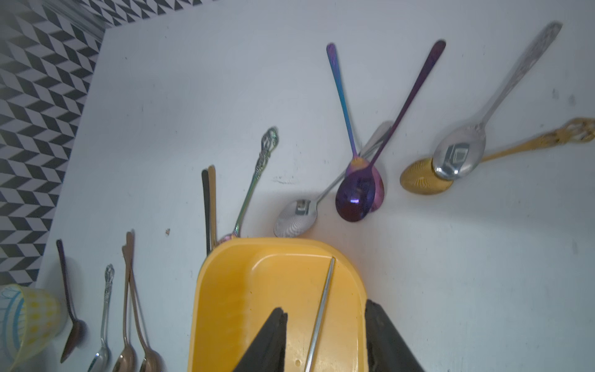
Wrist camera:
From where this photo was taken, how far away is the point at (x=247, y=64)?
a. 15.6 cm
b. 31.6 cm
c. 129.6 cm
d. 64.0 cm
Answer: b. 31.6 cm
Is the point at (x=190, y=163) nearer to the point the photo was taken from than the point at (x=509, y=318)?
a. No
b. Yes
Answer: a. No
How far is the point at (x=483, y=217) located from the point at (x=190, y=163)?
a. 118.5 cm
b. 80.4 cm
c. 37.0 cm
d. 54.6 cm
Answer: c. 37.0 cm
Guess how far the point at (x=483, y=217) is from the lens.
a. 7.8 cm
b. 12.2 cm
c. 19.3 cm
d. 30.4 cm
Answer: c. 19.3 cm
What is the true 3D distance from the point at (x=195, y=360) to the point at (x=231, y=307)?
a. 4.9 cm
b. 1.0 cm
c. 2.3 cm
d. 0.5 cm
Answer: a. 4.9 cm
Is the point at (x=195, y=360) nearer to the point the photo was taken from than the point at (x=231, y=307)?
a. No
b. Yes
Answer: b. Yes
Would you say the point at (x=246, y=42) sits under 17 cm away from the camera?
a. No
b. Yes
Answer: a. No
